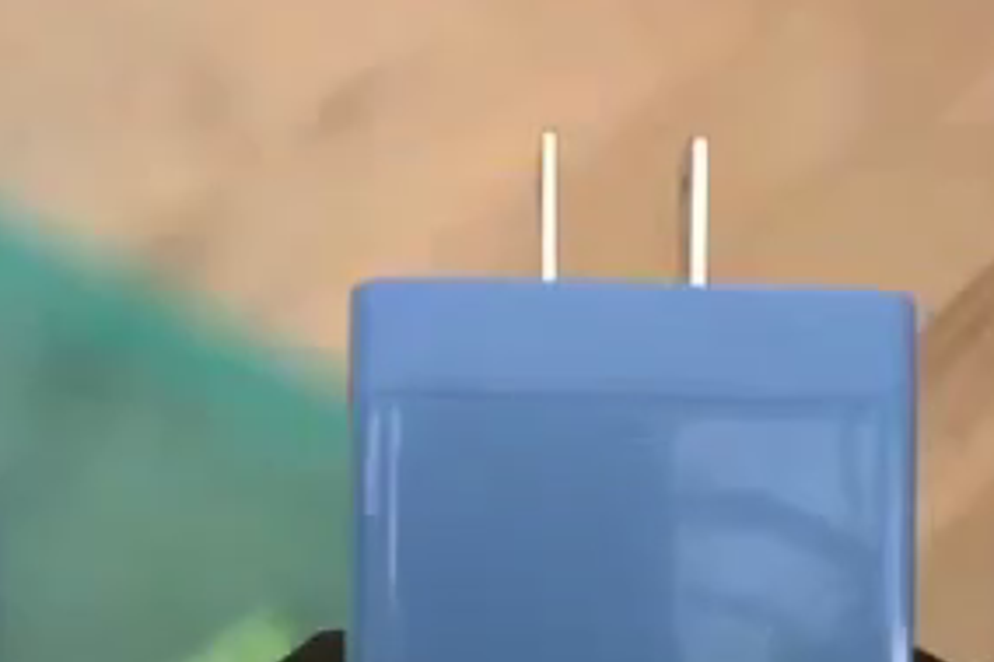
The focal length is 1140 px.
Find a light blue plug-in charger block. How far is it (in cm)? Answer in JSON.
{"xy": [631, 646], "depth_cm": 8.3}
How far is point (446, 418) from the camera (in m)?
0.083
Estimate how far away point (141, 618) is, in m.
0.261
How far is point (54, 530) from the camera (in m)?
0.257
